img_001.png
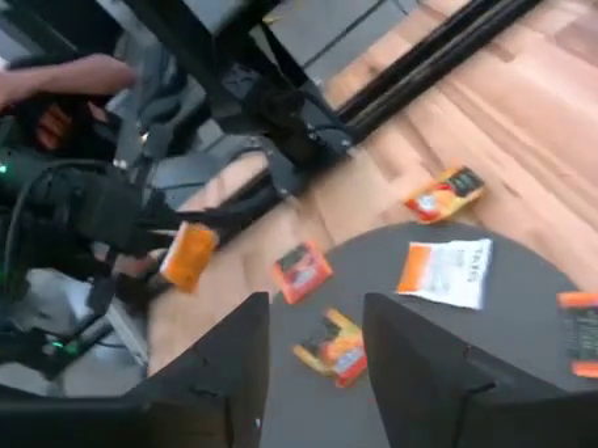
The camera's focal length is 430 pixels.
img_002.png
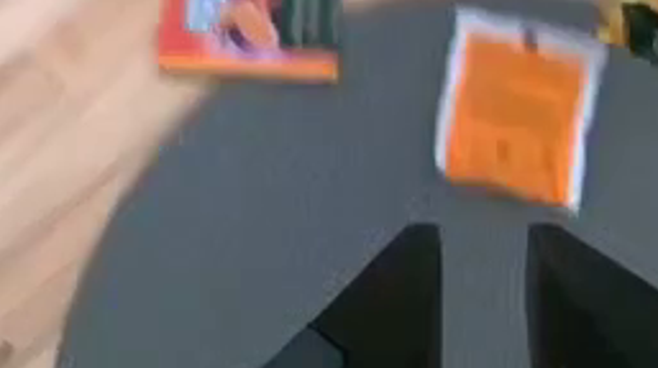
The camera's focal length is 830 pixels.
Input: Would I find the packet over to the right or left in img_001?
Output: Right.
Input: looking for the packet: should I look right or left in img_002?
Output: Right.
